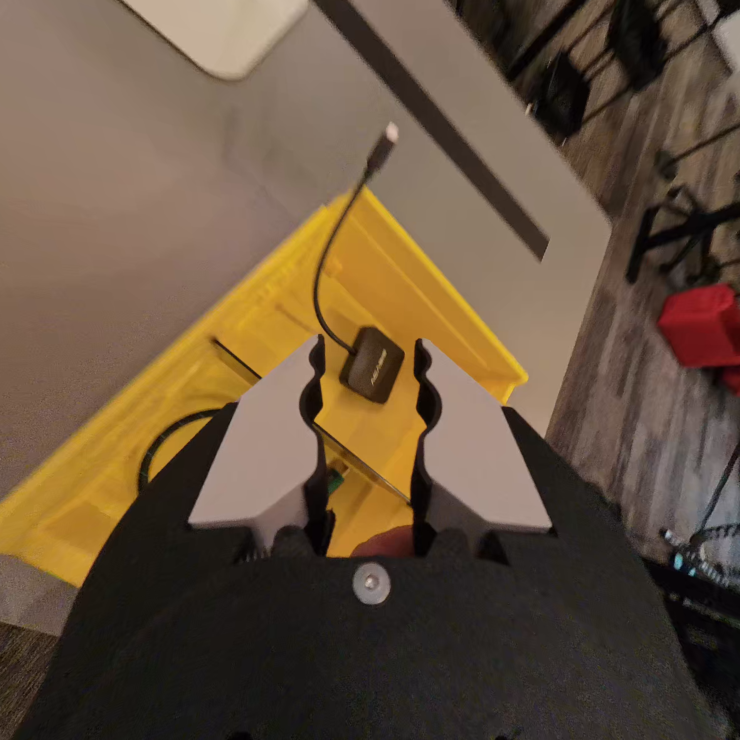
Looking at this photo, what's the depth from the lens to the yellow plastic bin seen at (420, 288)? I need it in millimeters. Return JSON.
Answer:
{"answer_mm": 257}
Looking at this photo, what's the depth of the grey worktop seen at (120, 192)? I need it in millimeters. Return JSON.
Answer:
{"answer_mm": 241}
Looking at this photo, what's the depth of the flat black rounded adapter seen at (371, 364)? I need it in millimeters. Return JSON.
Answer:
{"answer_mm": 299}
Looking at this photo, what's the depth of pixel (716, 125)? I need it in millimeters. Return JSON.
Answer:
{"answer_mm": 2759}
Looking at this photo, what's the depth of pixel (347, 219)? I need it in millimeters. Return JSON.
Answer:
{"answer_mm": 242}
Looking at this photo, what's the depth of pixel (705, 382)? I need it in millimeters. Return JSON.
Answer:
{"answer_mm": 2224}
